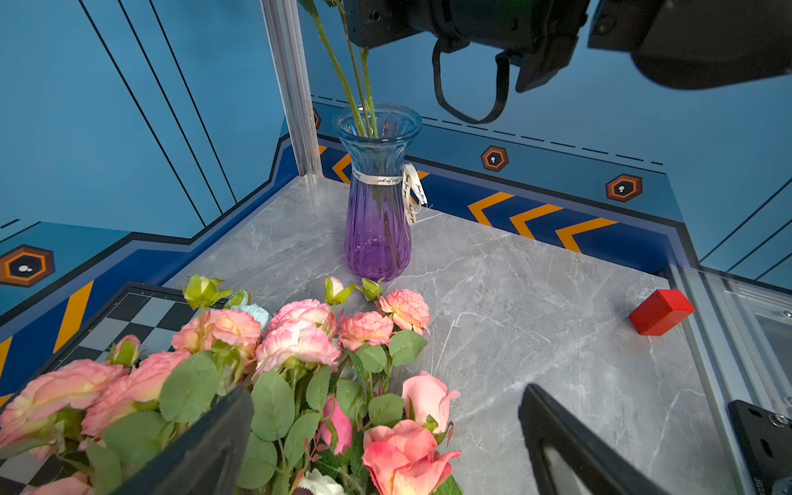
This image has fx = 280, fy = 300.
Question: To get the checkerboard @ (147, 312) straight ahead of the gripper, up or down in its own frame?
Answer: Down.

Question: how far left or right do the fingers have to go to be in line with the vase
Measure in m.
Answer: 0.014 m to the left.

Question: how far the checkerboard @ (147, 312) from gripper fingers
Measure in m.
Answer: 0.400 m.

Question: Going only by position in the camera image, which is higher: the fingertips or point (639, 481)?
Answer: The fingertips.

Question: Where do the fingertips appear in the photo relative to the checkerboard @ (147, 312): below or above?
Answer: Below.

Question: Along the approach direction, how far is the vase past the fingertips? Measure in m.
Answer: 0.283 m.

